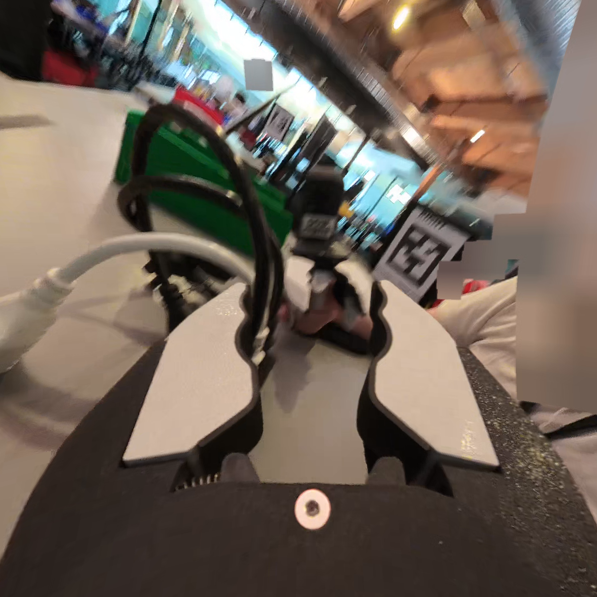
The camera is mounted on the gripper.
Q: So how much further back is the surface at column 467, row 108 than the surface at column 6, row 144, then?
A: 432.9 centimeters
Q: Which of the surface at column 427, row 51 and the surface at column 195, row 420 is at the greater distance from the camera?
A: the surface at column 427, row 51
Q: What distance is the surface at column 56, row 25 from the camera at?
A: 334.9 centimeters
